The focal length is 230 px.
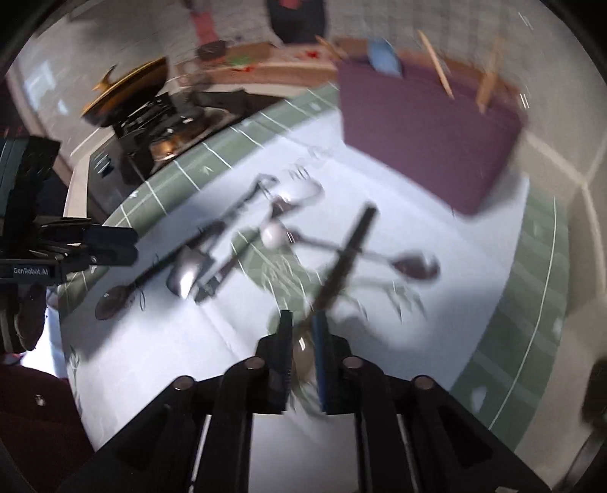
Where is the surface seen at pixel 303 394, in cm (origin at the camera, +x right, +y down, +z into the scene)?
(0.1, 8.4, 12.7)

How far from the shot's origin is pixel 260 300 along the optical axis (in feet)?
0.542

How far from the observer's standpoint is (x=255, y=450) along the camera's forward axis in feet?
0.355

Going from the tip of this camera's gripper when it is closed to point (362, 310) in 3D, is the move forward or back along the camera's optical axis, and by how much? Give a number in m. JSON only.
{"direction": "forward", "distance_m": 0.023}

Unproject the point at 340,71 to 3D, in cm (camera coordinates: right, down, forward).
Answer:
(3.7, -18.2, 17.3)

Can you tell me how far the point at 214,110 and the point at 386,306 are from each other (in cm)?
45.1

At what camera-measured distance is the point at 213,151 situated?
0.269m

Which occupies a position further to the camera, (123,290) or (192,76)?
(192,76)

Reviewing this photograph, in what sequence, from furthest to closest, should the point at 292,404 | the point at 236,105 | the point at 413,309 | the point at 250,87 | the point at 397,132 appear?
the point at 250,87 > the point at 236,105 > the point at 397,132 > the point at 413,309 > the point at 292,404

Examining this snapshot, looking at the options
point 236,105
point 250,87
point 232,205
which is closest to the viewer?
point 232,205

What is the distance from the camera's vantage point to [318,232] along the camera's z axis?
191 mm

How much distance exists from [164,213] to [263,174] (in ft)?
0.402

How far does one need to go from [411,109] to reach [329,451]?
0.831 feet

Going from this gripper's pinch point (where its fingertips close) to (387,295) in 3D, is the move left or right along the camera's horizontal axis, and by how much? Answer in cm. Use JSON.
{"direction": "right", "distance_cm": 5.8}

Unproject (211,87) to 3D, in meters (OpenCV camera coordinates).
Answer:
(-0.290, -0.546, 0.559)

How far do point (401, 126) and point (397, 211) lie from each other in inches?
3.09

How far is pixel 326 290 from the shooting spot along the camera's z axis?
6.41 inches

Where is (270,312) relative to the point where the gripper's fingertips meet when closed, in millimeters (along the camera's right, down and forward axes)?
(-23, 2, 30)

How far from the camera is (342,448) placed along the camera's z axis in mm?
104

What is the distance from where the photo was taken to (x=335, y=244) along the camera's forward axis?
182mm

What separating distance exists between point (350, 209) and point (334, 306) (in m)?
0.090

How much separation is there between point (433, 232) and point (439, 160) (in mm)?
63

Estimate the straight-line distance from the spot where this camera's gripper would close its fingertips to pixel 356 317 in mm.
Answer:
40

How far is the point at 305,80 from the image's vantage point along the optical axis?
0.377 meters

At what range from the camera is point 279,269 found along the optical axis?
0.582 feet

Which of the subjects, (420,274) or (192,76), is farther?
(192,76)
